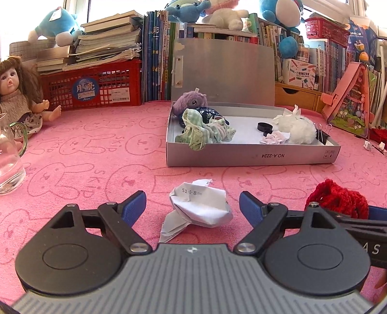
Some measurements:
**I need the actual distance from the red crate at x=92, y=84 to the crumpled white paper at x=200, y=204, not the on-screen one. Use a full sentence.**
From the red crate at x=92, y=84 to the crumpled white paper at x=200, y=204 it is 52.5cm.

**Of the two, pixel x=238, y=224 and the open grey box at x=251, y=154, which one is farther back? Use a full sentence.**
Ranking pixel x=238, y=224 and the open grey box at x=251, y=154 by depth, the farther comes out as the open grey box at x=251, y=154.

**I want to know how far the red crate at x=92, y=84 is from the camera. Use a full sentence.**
In camera coordinates, the red crate at x=92, y=84 has a depth of 47.0cm.

